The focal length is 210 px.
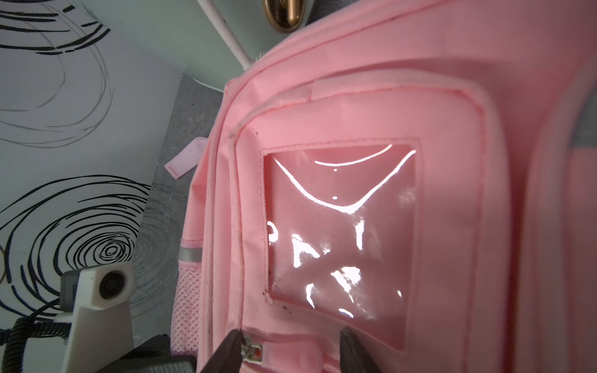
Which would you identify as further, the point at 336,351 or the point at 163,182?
the point at 163,182

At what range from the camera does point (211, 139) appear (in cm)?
12.5

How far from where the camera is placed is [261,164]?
113mm

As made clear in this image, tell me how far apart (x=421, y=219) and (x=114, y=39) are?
19.46 inches

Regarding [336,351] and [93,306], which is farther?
[93,306]

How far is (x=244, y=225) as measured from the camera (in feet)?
0.38

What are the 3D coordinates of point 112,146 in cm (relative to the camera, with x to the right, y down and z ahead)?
(-31.1, -6.8, 35.8)

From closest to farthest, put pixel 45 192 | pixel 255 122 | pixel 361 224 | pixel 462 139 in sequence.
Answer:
pixel 462 139, pixel 361 224, pixel 255 122, pixel 45 192

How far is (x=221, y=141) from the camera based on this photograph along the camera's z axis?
12.0cm

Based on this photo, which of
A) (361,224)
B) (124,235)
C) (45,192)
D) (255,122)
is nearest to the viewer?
(361,224)

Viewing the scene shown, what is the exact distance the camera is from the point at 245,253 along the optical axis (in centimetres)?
11.5

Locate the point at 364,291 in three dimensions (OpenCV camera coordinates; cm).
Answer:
(2.9, 4.0, 8.7)

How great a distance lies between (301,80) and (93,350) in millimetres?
216

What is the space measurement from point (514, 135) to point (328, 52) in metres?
0.07

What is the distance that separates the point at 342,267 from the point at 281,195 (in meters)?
0.04

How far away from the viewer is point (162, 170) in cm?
38.0

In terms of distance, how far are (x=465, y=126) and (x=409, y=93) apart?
0.02 m

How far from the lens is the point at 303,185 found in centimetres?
10.1

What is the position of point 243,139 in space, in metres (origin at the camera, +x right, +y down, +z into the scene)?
(-0.027, -0.025, 0.116)

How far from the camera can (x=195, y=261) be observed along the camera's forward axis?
14.0 cm

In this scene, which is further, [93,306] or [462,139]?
[93,306]

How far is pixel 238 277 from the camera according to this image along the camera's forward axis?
112 millimetres

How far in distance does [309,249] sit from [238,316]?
0.170ft
